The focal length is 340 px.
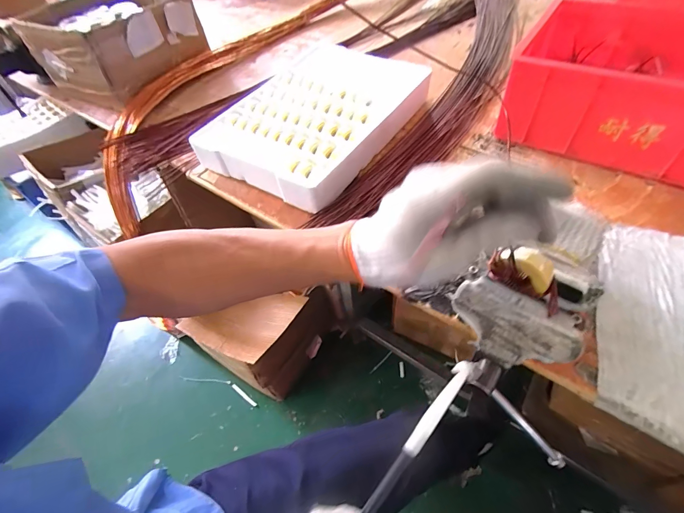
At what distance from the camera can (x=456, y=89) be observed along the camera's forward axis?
29.31 inches

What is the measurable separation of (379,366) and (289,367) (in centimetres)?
30.4

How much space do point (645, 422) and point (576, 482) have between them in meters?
0.793

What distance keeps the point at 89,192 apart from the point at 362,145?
38.84 inches

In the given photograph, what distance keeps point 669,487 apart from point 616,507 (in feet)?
0.428

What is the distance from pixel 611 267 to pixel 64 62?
3.823ft

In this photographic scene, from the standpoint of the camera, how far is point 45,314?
0.233 m

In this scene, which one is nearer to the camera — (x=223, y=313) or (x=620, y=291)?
(x=620, y=291)

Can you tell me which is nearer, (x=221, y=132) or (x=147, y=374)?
(x=221, y=132)

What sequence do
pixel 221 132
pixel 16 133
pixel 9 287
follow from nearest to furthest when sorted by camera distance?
pixel 9 287
pixel 221 132
pixel 16 133

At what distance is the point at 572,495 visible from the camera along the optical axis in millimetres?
917

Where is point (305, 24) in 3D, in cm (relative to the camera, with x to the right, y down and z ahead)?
(-11.2, -71.8, 106.3)

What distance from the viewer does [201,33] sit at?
3.083 feet

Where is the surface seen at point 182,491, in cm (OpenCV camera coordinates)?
(-21.2, 31.3, 45.9)

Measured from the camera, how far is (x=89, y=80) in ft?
2.690

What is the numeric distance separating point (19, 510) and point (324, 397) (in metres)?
0.994

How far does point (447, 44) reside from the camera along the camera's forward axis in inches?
35.25

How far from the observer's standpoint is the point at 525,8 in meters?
0.981

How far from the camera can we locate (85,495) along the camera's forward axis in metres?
0.240

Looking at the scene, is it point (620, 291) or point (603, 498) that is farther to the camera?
point (603, 498)

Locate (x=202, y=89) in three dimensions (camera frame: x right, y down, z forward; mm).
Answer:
(-364, -435, 900)

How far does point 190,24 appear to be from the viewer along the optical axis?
0.893 meters

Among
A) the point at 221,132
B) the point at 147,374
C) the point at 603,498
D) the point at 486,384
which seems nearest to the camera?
the point at 486,384
